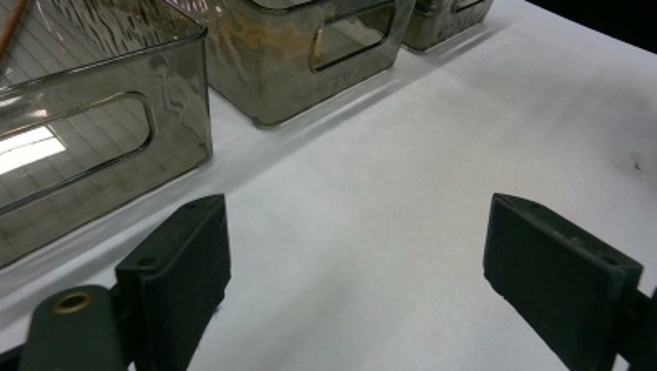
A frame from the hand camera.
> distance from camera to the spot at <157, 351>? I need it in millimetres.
65 mm
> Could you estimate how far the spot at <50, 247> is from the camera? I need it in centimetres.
15.8 cm
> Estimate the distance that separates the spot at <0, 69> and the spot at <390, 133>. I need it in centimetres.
25.4 cm
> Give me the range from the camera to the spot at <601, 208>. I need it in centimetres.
23.9 cm
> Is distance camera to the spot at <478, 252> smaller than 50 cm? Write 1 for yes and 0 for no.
1
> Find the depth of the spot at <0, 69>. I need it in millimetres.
228 mm
